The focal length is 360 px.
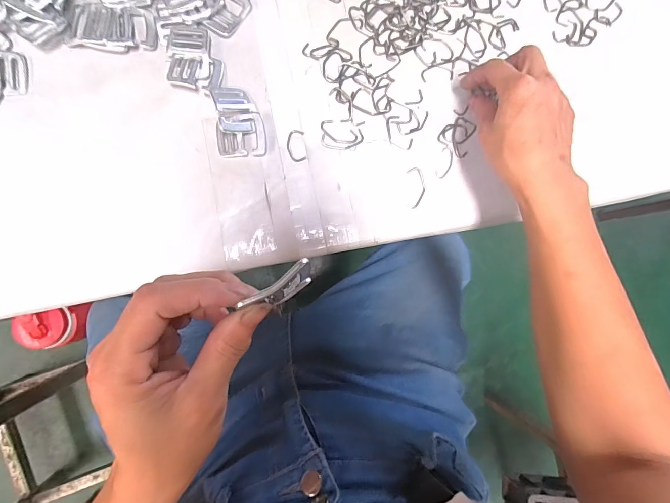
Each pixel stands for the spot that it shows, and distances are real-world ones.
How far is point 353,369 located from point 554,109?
1.006 ft

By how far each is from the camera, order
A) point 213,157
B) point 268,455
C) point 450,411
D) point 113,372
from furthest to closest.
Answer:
point 450,411, point 213,157, point 268,455, point 113,372

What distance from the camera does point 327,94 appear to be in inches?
13.56

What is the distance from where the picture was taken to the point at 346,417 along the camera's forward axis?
32.7 cm

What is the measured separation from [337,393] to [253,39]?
14.00 inches

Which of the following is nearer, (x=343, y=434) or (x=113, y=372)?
(x=113, y=372)

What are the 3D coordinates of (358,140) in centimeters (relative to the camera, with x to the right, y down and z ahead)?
(2.3, -10.6, 34.6)

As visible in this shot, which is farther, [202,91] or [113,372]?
[202,91]

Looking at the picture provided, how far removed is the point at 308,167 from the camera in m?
0.338

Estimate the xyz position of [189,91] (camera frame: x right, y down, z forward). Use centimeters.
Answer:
(-13.3, -14.6, 33.1)

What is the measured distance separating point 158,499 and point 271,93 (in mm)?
314

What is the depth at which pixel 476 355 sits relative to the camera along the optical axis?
1.171 meters

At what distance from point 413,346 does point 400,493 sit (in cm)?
17.1

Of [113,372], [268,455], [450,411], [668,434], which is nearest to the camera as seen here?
[113,372]

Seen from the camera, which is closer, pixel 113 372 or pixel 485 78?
pixel 113 372

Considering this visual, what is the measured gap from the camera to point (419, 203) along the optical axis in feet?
1.146

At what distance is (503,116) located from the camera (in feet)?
0.915

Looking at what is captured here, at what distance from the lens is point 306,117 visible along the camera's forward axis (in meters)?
0.340

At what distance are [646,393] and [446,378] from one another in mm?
195

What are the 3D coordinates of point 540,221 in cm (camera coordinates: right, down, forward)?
(15.2, -2.2, 26.8)

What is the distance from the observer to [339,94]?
13.61 inches

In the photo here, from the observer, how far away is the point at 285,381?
0.367 metres

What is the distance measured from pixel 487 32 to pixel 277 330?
40.2 centimetres
